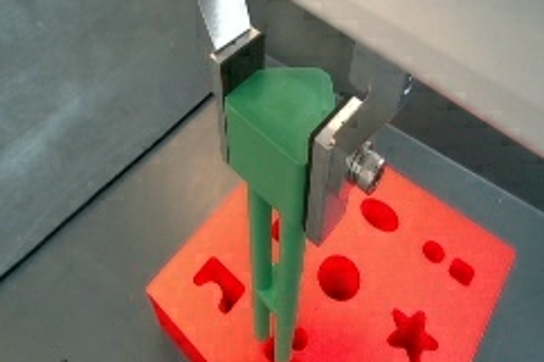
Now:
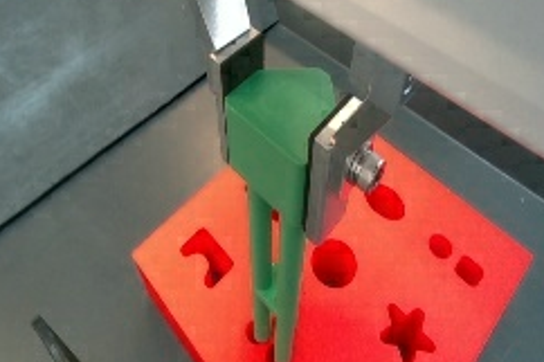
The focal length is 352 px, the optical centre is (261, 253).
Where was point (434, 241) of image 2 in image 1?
[428, 247]
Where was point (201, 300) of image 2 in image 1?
[216, 325]
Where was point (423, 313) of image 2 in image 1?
[425, 315]
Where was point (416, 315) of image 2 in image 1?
[419, 317]
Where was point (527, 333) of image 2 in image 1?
[515, 323]
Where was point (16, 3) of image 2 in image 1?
[12, 55]
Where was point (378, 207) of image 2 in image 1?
[375, 222]
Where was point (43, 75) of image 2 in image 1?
[41, 122]
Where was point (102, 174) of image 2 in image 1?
[103, 212]
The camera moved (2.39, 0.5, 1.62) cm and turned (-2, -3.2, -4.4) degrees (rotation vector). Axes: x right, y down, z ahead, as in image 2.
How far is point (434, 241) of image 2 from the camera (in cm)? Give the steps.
In image 1: (428, 247)
Lens distortion: small
With the camera's turn undone = (428, 247) rotated by (2, 3.2, 4.4) degrees = (453, 248)
Disparity in x = 453 − 434 = 19 px
Pixels from centre = 453 − 261 = 192 px
Depth = (focal length × move right − pixels from centre × move ahead) ÷ disparity = (352 × 2.39 − 192 × 1.62) ÷ 19 = (841.28 − 311.04) ÷ 19 = 530.24 ÷ 19 = 27.9 cm
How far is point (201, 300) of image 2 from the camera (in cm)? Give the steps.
In image 1: (216, 325)
Lens distortion: small, but non-square pixels can throw off triangulation
Estimated depth ≈ 26.6 cm
